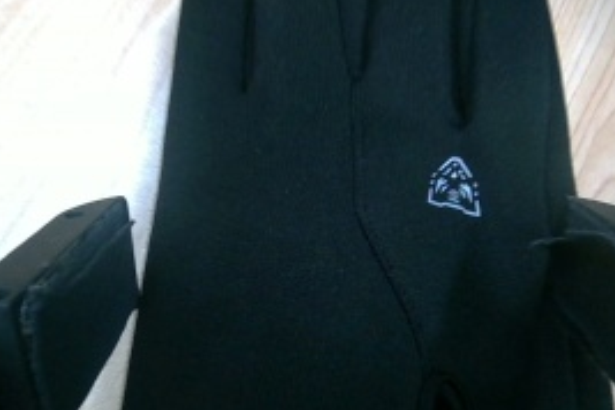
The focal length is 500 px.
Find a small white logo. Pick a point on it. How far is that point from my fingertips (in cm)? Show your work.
Where the fingertips would meet: pixel (348, 239), depth ~ 11.2 cm
Small white logo: pixel (452, 185), depth ~ 12.4 cm
Forward = object depth - fingertip depth = 12.4 - 11.2 = 1.2 cm
Right of the fingertips ~ 2.7 cm
Down from the fingertips ~ -1.3 cm
Straight-line distance = sqrt(forward**2 + right**2 + down**2) = sqrt(1.2**2 + 2.7**2 + (-1.3)**2) = 3.2 cm
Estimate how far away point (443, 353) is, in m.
0.104
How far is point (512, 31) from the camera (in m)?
0.150
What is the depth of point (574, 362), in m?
0.105
